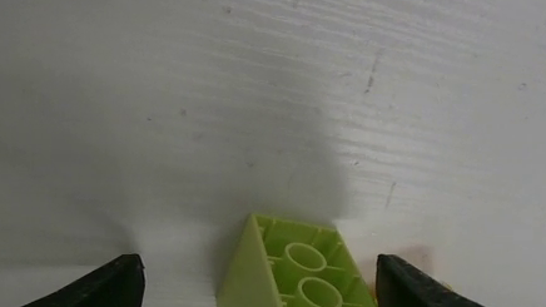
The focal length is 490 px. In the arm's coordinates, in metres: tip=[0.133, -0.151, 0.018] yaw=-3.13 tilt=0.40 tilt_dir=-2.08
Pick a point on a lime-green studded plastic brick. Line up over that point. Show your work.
Lime-green studded plastic brick: pixel (294, 305)
Going straight down, the gripper lands at: (256, 264)
Error right in the image ~ 0.005 m
Error up in the image ~ 0.006 m, ignoring height (the point only appears below the landing spot because of the viewpoint)
Image right, in the arm's axes = (cos(yaw), sin(yaw)) = (cos(-3.13), sin(-3.13)) = (-1.000, -0.012)
Image up, in the arm's axes = (-sin(yaw), cos(yaw)) = (0.012, -1.000)
Move = error right * image right + error up * image up = 0.005 * (-1.000, -0.012) + 0.006 * (0.012, -1.000) = (-0.005, -0.006) m
Target = tip + move = (0.133, -0.151) + (-0.005, -0.006) = (0.128, -0.157) m
Length of the move = sqrt((-0.005)**2 + (-0.006)**2) = 0.008 m
Lined up to begin with (within 0.02 m)? 0.008 < 0.02, so yes
